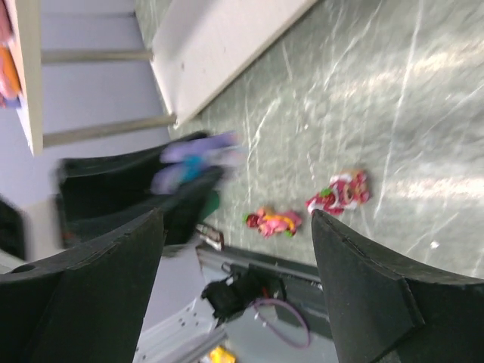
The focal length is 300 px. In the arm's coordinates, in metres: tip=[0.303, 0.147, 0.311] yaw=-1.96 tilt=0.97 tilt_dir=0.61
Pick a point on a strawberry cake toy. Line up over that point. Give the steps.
Strawberry cake toy: at (346, 192)
Going straight down, the gripper lands at: (458, 127)
Offset right in the image ≈ -0.095 m
Offset up in the image ≈ -0.102 m
Image right, in the arm's axes = (cos(yaw), sin(yaw)) = (cos(-1.96), sin(-1.96)) = (-0.379, -0.925)
Image up, in the arm's axes = (-sin(yaw), cos(yaw)) = (0.925, -0.379)
Move = offset right × image right + offset up × image up = -0.095 × (-0.379, -0.925) + (-0.102) × (0.925, -0.379) = (-0.058, 0.127) m
Goal = tip + move = (0.303, 0.147) + (-0.058, 0.127) = (0.245, 0.274) m
Length of the move = √((-0.058)² + 0.127²) = 0.140 m
Lined up to begin with (within 0.02 m)? 0.140 ≥ 0.02, so no
